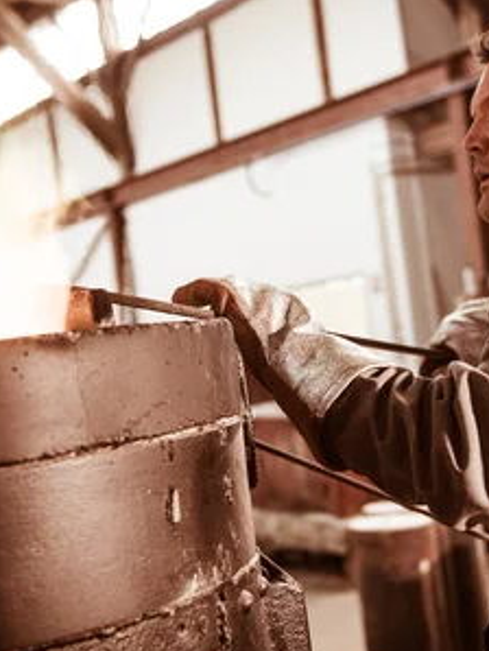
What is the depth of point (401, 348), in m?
2.535
